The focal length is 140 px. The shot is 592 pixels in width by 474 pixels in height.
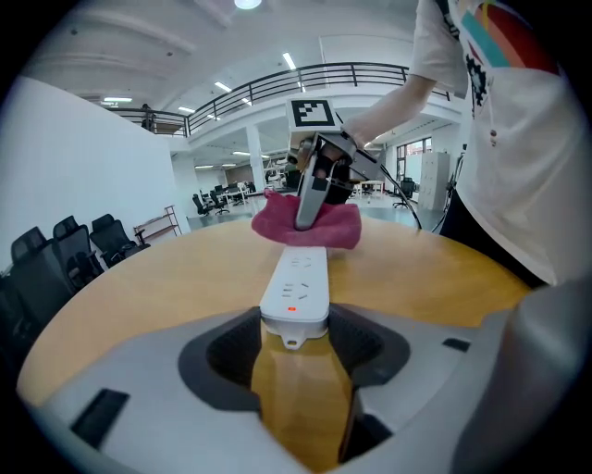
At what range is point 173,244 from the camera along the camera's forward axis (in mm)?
357

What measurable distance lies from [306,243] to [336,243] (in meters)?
0.041

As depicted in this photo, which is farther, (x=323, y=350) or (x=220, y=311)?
(x=220, y=311)

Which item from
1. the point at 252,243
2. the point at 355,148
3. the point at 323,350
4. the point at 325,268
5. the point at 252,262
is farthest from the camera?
the point at 252,243

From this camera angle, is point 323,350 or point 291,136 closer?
point 323,350

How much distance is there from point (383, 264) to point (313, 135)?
203 mm

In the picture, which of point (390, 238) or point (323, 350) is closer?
point (323, 350)

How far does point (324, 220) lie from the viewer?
0.641ft

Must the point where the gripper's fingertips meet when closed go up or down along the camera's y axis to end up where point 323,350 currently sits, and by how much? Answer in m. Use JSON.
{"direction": "down", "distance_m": 0.034}

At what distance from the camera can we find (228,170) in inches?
224.33

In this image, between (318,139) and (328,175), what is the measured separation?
0.164ft

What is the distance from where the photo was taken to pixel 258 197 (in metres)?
1.391

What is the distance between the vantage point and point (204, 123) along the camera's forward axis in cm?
353.5

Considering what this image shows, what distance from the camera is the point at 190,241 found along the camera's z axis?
36.2cm

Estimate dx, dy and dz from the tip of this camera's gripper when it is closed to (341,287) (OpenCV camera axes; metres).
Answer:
(0.046, 0.004, 0.043)

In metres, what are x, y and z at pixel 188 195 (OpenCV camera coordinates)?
(-4.285, -1.699, 4.670)

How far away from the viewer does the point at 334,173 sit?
195 mm

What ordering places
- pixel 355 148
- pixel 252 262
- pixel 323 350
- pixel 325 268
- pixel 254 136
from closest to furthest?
1. pixel 323 350
2. pixel 325 268
3. pixel 355 148
4. pixel 252 262
5. pixel 254 136

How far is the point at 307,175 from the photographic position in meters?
0.172

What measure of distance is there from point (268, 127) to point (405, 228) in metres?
4.717

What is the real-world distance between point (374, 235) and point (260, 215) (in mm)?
222

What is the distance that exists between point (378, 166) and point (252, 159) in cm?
420.3

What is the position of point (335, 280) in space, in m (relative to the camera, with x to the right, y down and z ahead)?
(0.050, 0.052, 0.166)

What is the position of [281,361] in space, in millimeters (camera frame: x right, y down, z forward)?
(-10, 94, 85)

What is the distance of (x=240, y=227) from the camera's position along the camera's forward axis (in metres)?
0.405

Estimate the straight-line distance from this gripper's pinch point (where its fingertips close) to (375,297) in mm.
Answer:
80

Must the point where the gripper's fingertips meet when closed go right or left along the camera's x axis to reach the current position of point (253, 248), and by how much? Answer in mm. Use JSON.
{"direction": "left", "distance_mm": 89}
